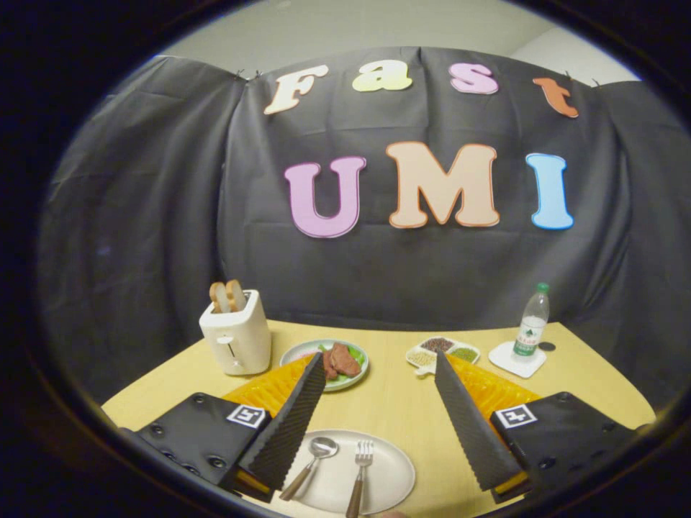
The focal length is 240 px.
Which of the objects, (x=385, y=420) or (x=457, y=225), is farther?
(x=457, y=225)

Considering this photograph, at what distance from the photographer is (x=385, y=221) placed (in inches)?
28.11

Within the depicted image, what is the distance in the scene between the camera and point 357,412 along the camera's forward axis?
347mm

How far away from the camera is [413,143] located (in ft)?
2.099

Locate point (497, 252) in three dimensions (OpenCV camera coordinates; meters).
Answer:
(0.463, -0.026, 0.616)

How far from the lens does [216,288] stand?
20.10 inches

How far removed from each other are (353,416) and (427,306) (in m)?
0.488

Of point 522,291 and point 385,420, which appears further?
point 522,291

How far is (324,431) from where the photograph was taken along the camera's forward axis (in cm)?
27.2

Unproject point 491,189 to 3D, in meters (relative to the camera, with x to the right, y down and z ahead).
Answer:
(0.434, -0.253, 0.590)

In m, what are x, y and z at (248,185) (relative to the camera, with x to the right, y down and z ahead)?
(-0.392, -0.330, 0.838)

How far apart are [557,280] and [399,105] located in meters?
0.869

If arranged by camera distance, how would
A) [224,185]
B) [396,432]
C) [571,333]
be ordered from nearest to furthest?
[396,432]
[571,333]
[224,185]

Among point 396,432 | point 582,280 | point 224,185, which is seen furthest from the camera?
point 224,185

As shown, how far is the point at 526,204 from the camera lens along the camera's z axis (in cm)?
55.7

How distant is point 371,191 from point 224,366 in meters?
0.695

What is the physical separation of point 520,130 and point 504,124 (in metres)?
0.060

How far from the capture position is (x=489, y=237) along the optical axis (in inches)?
24.35

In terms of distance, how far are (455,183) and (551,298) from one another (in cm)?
54.8

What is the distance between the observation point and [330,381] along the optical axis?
0.439 meters

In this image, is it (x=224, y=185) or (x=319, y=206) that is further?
(x=224, y=185)

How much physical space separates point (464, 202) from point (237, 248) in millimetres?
855

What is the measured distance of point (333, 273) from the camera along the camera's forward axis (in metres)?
0.799
